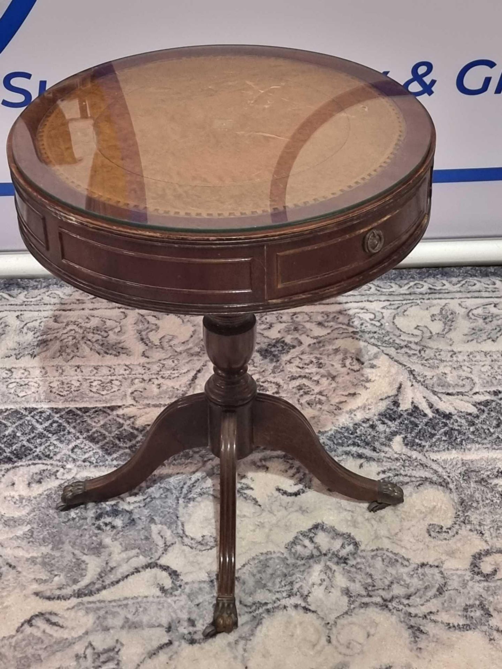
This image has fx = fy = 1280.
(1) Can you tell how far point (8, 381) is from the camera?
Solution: 2.164 m
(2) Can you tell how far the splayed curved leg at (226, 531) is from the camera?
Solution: 1.747 m
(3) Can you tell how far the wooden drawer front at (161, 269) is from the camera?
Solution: 1.433 m
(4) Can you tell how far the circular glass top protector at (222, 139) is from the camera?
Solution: 1.574 m
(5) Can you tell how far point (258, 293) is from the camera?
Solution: 1.447 m
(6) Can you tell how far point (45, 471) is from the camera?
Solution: 1.969 m
